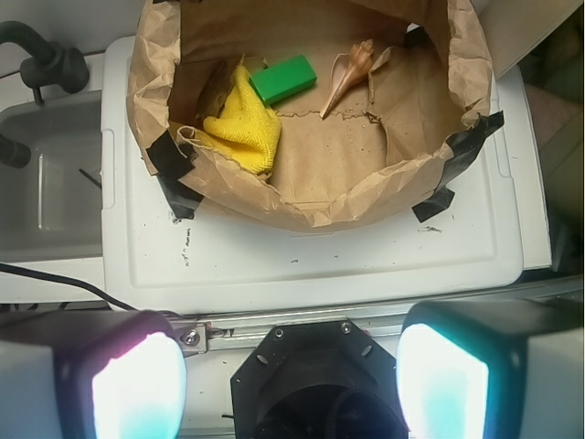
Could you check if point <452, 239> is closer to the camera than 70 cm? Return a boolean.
True
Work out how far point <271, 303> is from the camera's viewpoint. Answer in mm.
293 mm
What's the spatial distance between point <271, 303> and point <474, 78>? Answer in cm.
24.7 cm
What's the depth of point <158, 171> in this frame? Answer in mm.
196 mm
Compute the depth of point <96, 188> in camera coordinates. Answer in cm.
31.5 cm
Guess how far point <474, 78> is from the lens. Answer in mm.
197 mm
